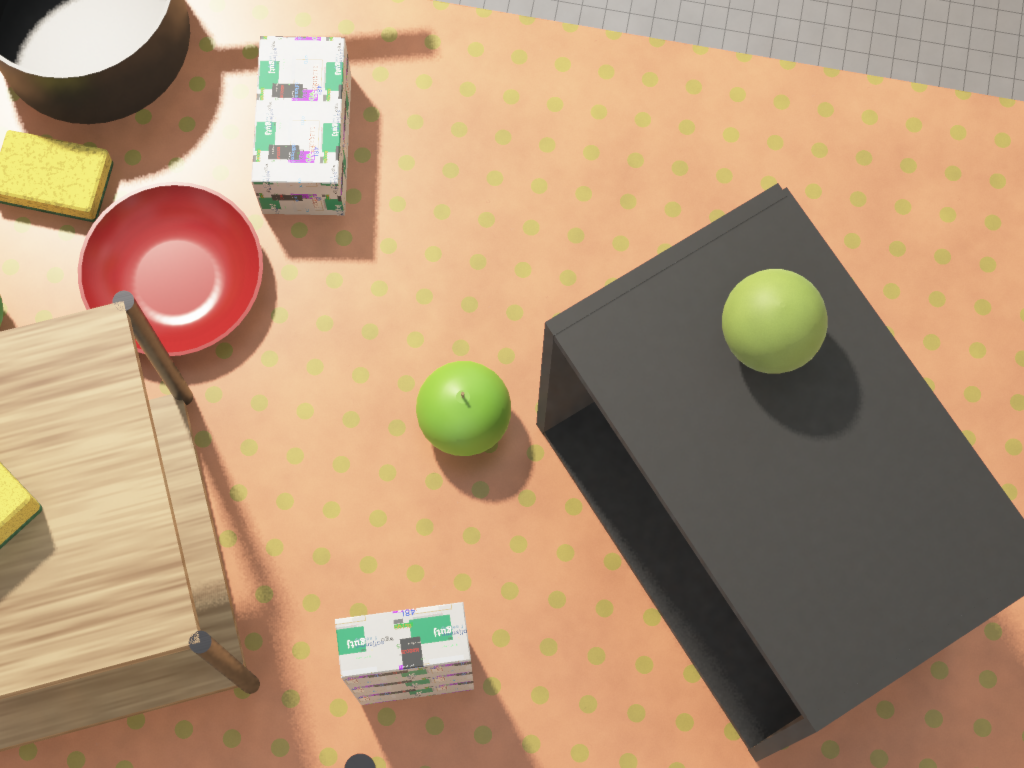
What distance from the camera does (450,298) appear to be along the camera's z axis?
4.810 feet

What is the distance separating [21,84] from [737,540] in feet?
2.331

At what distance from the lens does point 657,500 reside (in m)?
1.411

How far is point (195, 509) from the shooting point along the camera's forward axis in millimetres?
1401

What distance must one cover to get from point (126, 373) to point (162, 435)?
0.754ft

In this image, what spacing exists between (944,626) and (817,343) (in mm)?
195

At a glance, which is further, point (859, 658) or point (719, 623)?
point (719, 623)

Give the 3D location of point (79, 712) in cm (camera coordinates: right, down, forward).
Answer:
(-32.7, 24.8, 135.8)

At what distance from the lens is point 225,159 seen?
1498 millimetres

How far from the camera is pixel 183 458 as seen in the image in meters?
1.412

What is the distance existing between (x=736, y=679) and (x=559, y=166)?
1.464ft

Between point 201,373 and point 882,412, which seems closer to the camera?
point 882,412

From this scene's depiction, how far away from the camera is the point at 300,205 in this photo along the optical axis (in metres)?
1.464

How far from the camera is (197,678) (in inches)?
53.75

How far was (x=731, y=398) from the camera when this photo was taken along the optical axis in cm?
116.6

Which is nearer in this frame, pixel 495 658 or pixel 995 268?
pixel 495 658

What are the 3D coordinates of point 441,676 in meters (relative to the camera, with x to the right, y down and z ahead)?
(-0.050, 0.207, 1.269)
